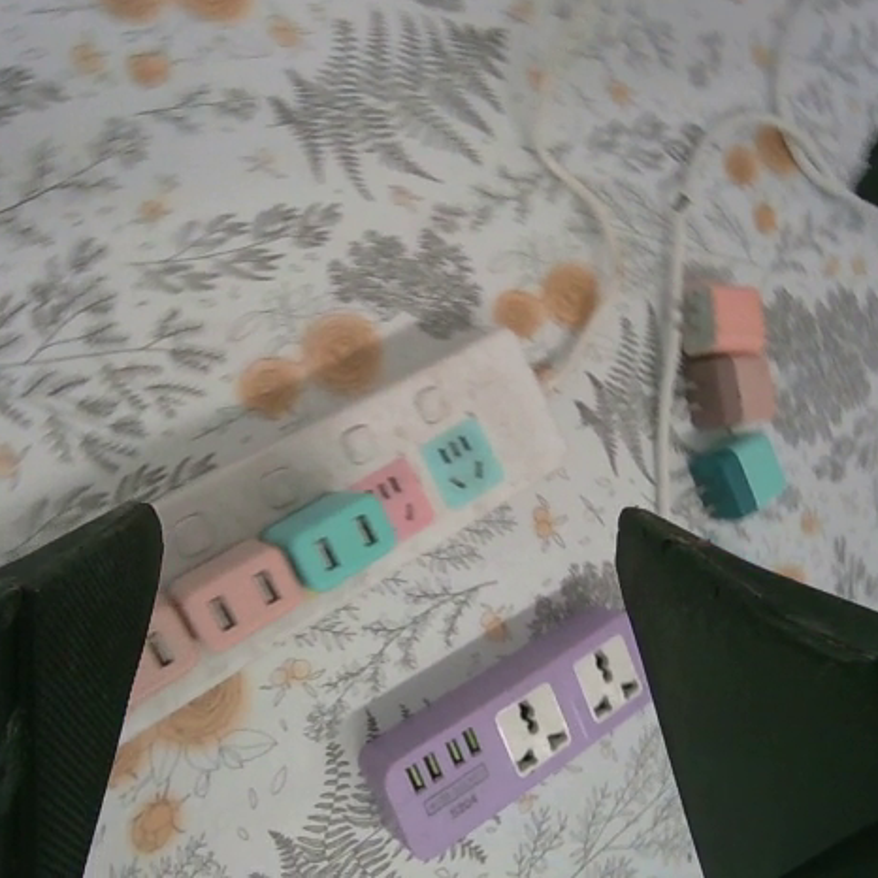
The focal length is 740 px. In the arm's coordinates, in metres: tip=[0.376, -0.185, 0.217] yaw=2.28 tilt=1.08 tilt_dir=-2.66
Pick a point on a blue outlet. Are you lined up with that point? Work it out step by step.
Blue outlet: pixel (341, 530)
Going straight down, the gripper lands at: (230, 536)
Offset right in the image ≈ 0.034 m
Offset up in the image ≈ 0.001 m
Image right, in the arm's axes = (cos(yaw), sin(yaw)) = (cos(2.28), sin(2.28)) = (-0.651, 0.759)
Image up, in the arm's axes = (-sin(yaw), cos(yaw)) = (-0.759, -0.651)
Move = offset right · image right + offset up · image up = 0.034 · (-0.651, 0.759) + 0.001 · (-0.759, -0.651) = (-0.023, 0.025) m
Target = tip + move = (0.376, -0.185) + (-0.023, 0.025) = (0.353, -0.160) m
Length of the move = √((-0.023)² + 0.025²) = 0.034 m
Lined up (within 0.02 m)? 0.034 ≥ 0.02, so no
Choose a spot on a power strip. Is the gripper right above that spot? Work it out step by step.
Power strip: pixel (496, 735)
Going straight down, the gripper lands at: (230, 536)
Offset right in the image ≈ 0.129 m
Offset up in the image ≈ -0.092 m
Image right, in the arm's axes = (cos(yaw), sin(yaw)) = (cos(2.28), sin(2.28)) = (-0.651, 0.759)
Image up, in the arm's axes = (-sin(yaw), cos(yaw)) = (-0.759, -0.651)
Move = offset right · image right + offset up · image up = 0.129 · (-0.651, 0.759) + (-0.092) · (-0.759, -0.651) = (-0.014, 0.158) m
Target = tip + move = (0.376, -0.185) + (-0.014, 0.158) = (0.362, -0.027) m
Length of the move = √((-0.014)² + 0.158²) = 0.159 m
Lined up (within 0.02 m)? 0.159 ≥ 0.02, so no
